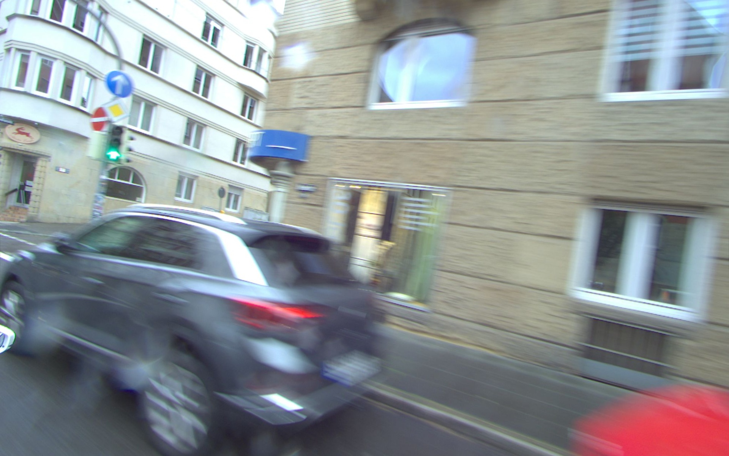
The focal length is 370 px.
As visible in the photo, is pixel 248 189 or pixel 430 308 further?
pixel 248 189

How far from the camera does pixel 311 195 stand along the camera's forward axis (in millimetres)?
7845

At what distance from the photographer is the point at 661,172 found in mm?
4929

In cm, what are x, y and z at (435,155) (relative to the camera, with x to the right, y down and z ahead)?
(121, -138, 651)

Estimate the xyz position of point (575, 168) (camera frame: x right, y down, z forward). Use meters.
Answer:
(3.03, -0.97, 5.43)

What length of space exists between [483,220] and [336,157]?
3207mm

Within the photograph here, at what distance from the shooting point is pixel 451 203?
6294 millimetres

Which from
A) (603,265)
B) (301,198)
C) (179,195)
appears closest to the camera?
(603,265)

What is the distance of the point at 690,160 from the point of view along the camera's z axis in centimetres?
480

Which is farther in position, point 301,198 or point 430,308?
point 301,198

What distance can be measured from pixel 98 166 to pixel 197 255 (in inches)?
825

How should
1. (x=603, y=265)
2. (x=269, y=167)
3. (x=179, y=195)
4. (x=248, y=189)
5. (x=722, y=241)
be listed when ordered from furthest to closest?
(x=248, y=189) → (x=179, y=195) → (x=269, y=167) → (x=603, y=265) → (x=722, y=241)

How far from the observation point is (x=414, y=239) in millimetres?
7208

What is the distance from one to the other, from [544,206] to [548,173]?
1.60 feet

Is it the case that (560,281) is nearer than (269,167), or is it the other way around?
(560,281)

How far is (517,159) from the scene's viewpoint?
5873mm

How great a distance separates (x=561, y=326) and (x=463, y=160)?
2.87 meters

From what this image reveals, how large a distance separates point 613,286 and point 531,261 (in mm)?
1253

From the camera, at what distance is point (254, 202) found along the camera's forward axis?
92.1 ft

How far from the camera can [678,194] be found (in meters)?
4.81

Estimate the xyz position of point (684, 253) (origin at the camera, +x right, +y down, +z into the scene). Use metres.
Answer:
(4.63, 0.21, 5.44)

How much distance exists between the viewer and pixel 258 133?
8182mm

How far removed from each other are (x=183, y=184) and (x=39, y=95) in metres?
7.94
